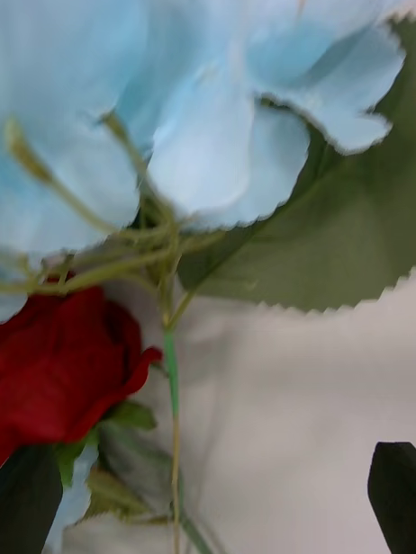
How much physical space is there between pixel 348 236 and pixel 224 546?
19.0 cm

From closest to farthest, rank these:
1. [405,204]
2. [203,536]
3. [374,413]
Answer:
1. [405,204]
2. [374,413]
3. [203,536]

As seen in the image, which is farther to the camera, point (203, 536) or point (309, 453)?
point (203, 536)

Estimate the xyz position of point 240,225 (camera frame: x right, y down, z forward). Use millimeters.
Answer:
(13, -21, 145)

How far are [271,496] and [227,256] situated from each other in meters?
0.130

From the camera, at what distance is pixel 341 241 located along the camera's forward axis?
0.136m

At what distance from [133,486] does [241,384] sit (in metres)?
0.104

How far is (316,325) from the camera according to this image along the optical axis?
0.149 m

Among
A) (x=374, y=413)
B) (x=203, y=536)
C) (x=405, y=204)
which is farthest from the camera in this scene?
(x=203, y=536)

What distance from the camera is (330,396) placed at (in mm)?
157

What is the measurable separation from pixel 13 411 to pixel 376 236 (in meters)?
0.152

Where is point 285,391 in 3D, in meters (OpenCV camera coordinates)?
(0.036, 0.053, 0.162)

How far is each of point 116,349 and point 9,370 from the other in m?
0.042

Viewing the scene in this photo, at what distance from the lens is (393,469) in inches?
3.42

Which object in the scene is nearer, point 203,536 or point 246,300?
point 246,300

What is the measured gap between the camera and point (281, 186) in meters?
0.100

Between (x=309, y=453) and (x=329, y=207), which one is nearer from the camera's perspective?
(x=329, y=207)

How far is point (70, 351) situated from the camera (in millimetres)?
139

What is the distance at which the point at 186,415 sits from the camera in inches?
7.15

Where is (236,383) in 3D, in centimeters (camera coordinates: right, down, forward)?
(1.3, 5.1, 16.8)

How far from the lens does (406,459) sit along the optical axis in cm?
8.5

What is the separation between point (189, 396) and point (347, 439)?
7.6cm

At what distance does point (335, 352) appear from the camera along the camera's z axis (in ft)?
0.493
